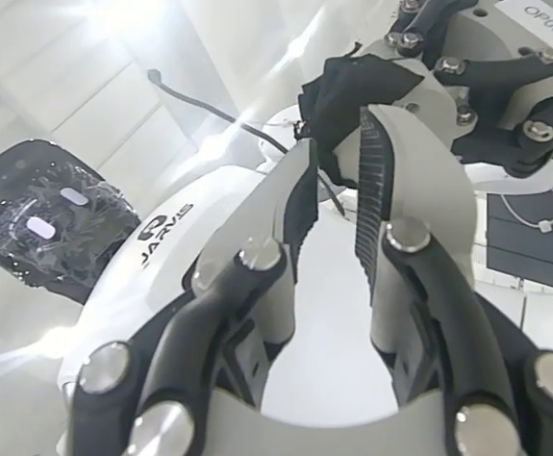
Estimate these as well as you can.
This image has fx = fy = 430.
farther target (pixel (84, 46), pixel (509, 387)) ... Pixel (84, 46)
nearer of pixel (90, 32) and pixel (89, 173) ... Pixel (89, 173)
farther one between pixel (129, 384) and pixel (81, 164) ... Pixel (81, 164)
point-to-point distance pixel (509, 387)–pixel (84, 46) ... 177.1 inches
est. distance pixel (81, 164) to pixel (180, 372) ... 24.8 inches
